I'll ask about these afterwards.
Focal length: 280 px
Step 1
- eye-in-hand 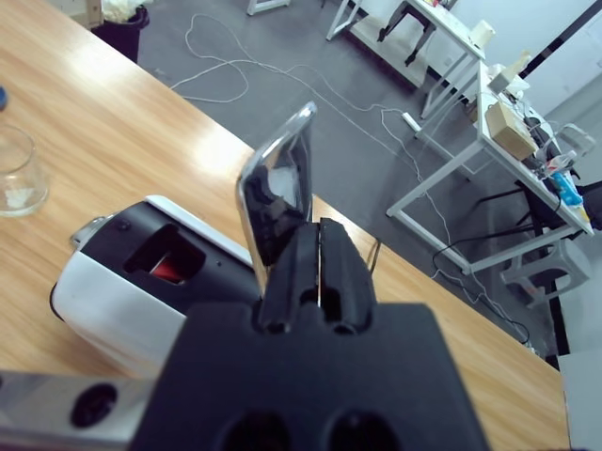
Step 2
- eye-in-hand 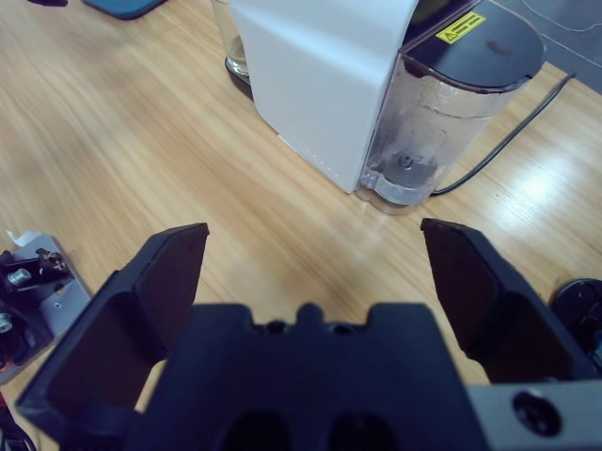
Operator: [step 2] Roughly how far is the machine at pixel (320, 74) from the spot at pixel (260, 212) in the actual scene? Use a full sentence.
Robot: The segment joining the machine at pixel (320, 74) and the spot at pixel (260, 212) has a length of 0.15 m.
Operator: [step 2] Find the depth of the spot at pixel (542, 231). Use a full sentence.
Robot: Looking through the camera, the spot at pixel (542, 231) is about 0.32 m away.
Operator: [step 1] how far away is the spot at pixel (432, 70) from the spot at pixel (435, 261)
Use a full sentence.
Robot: The real-world distance between the spot at pixel (435, 261) and the spot at pixel (432, 70) is approximately 3.05 m.
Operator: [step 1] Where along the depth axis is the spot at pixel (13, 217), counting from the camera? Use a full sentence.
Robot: The camera is separated from the spot at pixel (13, 217) by 0.32 m.
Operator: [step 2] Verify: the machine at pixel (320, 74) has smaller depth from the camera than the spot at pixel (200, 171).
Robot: Yes
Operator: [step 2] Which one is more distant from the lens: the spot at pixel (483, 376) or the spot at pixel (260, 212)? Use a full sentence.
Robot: Of the two, the spot at pixel (483, 376) and the spot at pixel (260, 212), the farther is the spot at pixel (260, 212).
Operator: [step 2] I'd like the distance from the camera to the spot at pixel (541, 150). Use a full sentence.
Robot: Seen from the camera, the spot at pixel (541, 150) lies at a depth of 0.36 m.
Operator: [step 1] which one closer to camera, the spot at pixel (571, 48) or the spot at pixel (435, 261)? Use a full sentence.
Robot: When the spot at pixel (571, 48) and the spot at pixel (435, 261) are compared by distance to the camera, the closer is the spot at pixel (435, 261).
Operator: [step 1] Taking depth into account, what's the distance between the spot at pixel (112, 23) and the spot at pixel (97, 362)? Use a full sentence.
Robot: A straight line from the spot at pixel (112, 23) to the spot at pixel (97, 362) would be 1.54 m long.
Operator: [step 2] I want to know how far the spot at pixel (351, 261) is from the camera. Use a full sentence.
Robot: The distance between the lens and the spot at pixel (351, 261) is 0.29 m.
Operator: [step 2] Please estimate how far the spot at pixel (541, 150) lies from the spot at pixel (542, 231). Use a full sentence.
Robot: The direct distance between the spot at pixel (541, 150) and the spot at pixel (542, 231) works out to 0.12 m.
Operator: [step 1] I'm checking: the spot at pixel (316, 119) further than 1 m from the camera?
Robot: Yes
